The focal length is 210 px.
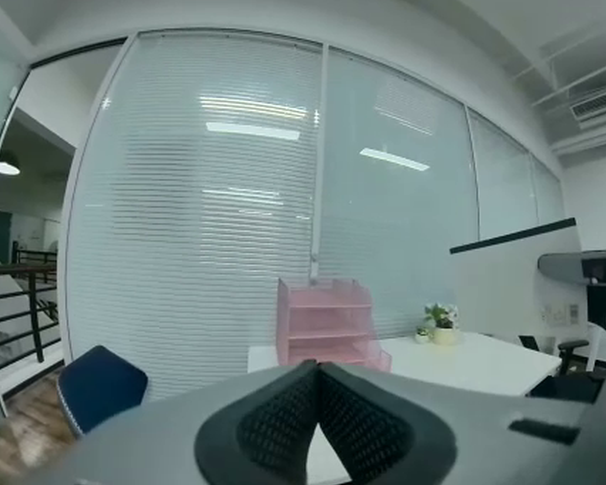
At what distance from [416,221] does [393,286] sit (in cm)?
37.4

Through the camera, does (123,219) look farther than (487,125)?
No

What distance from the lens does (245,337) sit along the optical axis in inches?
31.52

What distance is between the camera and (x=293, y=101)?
984mm

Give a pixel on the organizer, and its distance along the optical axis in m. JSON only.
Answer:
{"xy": [323, 324], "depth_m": 0.539}

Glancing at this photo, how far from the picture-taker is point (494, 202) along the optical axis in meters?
1.238

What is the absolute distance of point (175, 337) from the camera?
0.740 meters

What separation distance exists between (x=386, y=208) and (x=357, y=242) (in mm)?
241

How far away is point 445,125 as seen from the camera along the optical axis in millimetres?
1204

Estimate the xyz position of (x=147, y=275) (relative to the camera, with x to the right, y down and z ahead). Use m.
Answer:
(-0.619, 0.120, 0.750)

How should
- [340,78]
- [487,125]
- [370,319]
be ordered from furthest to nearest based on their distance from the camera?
[487,125], [340,78], [370,319]

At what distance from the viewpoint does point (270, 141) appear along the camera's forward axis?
933mm

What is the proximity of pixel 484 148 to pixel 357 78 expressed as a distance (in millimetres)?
1121

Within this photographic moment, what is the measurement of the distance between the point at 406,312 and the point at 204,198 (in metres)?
1.074

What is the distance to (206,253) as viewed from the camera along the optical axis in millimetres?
815

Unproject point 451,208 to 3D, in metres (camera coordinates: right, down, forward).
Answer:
(0.886, -0.220, 1.119)

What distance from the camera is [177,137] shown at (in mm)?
844

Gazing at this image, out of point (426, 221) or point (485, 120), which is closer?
point (426, 221)
